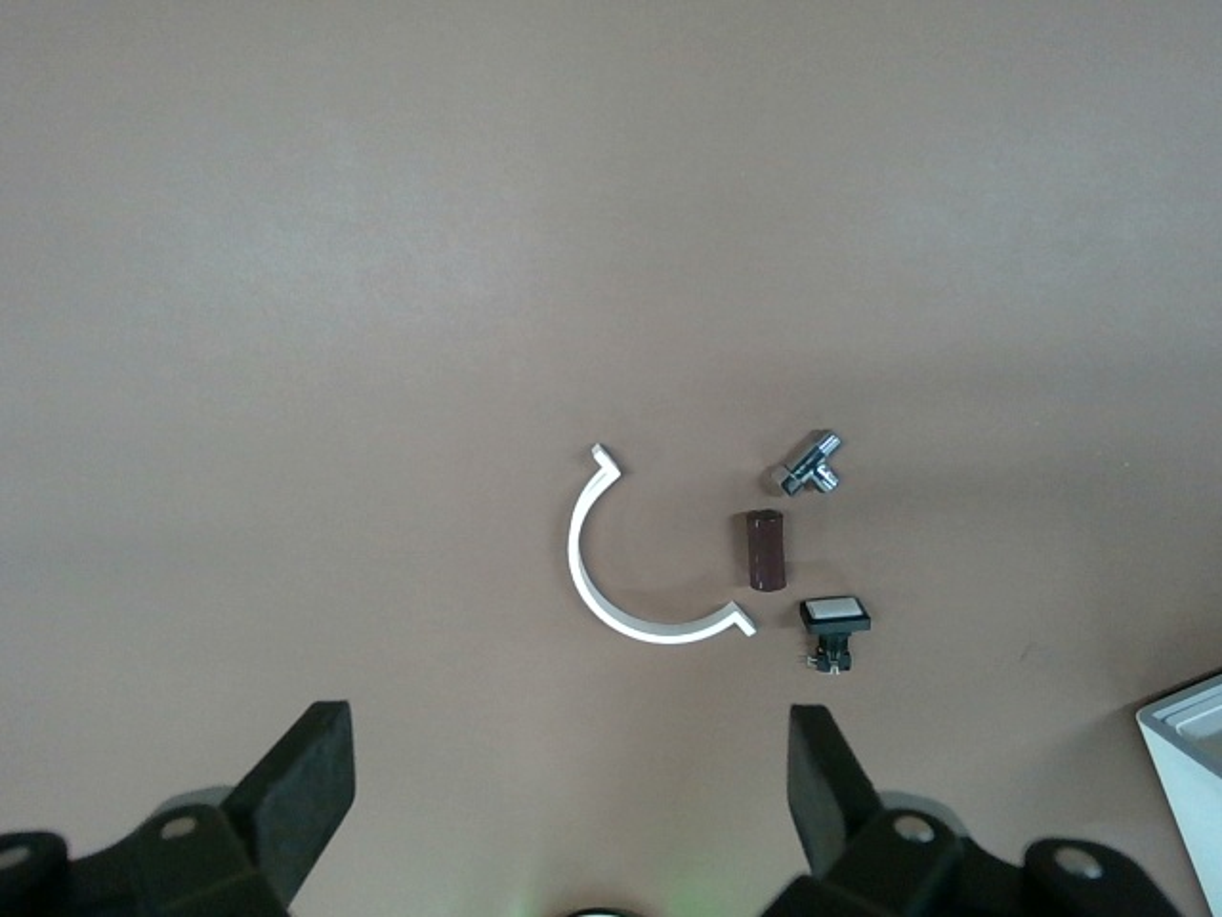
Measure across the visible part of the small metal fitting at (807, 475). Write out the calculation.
Actual size: about 5.1 cm
Edges: (787, 493), (836, 450)
Size in pixels = sqrt((836 - 787)^2 + (493 - 450)^2) = 65 px
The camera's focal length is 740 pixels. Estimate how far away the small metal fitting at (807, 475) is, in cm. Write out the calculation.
Depth = focal length * actual size / size in pixels = 740 * 5.1 / 65 = 58.1 cm
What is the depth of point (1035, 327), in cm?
57.7
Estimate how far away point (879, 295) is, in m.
0.57
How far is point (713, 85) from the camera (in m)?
0.54
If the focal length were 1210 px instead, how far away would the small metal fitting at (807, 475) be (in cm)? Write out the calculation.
Depth = focal length * actual size / size in pixels = 1210 * 5.1 / 65 = 94.9 cm
